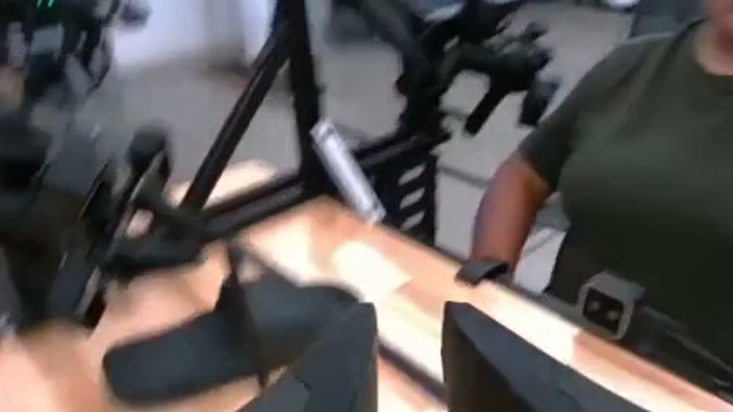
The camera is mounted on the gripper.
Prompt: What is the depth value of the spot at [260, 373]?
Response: 18.4 in

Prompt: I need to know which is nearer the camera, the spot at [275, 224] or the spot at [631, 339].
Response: the spot at [631, 339]

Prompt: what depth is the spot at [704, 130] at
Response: 21.9 in

